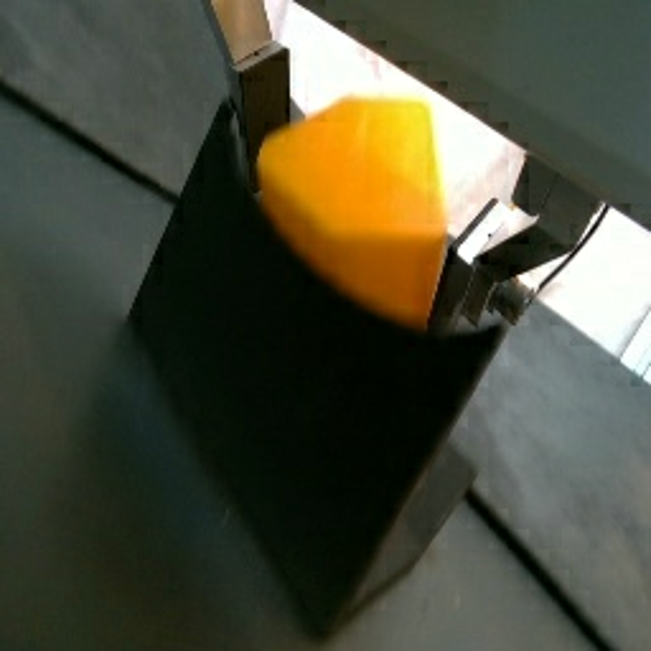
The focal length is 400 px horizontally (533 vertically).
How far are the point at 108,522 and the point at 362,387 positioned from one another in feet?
0.208

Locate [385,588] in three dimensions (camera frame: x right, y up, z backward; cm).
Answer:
(2.3, -6.6, -13.5)

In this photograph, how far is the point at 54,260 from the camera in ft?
0.506

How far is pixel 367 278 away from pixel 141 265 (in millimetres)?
149

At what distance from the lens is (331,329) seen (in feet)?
0.365

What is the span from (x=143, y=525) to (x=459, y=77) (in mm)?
96

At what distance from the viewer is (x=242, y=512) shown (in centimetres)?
11.8

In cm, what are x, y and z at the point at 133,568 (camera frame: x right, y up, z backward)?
(-3.8, -3.7, -8.2)

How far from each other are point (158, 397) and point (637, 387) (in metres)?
0.400

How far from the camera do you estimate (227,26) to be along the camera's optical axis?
0.128 meters

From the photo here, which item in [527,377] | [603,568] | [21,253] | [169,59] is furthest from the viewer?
[169,59]

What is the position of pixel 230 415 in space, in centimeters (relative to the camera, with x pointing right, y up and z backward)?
(-2.8, -2.1, -12.7)

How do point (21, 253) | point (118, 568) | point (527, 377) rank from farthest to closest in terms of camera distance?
point (527, 377) → point (21, 253) → point (118, 568)

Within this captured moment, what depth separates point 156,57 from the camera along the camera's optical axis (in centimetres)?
37.5

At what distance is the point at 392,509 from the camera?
9.7cm

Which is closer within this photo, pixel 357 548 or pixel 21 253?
pixel 357 548

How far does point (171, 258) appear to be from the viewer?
0.500 feet

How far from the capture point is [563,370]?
1.172ft

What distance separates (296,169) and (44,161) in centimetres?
19.1

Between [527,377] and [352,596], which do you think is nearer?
[352,596]

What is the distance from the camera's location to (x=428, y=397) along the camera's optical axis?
0.312ft

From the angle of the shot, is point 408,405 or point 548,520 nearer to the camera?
point 408,405
